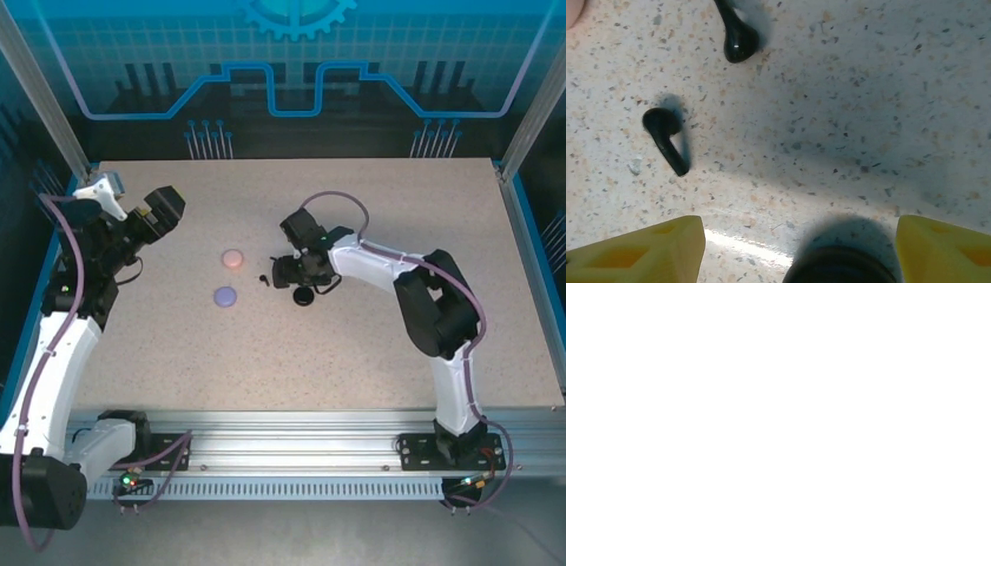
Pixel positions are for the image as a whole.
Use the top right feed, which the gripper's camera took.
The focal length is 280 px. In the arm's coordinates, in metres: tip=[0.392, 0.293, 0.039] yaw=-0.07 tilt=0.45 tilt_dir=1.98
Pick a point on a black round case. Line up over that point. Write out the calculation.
Black round case: pixel (840, 272)
Going straight down, the gripper lands at: (812, 203)
Gap right in the picture ≈ 0.013 m
Gap up in the picture ≈ -0.020 m
Picture right, in the arm's axes = (cos(yaw), sin(yaw)) = (cos(-0.07), sin(-0.07)) = (0.998, -0.070)
Picture up, in the arm's axes = (-sin(yaw), cos(yaw)) = (0.070, 0.998)
Move = gap right * picture right + gap up * picture up = 0.013 * (0.998, -0.070) + (-0.020) * (0.070, 0.998) = (0.012, -0.021) m
Goal = tip + move = (0.392, 0.293) + (0.012, -0.021) = (0.404, 0.272) m
Length of the move = sqrt(0.012^2 + (-0.021)^2) = 0.024 m
Lined up already (within 0.02 m)? 0.024 >= 0.02, so no
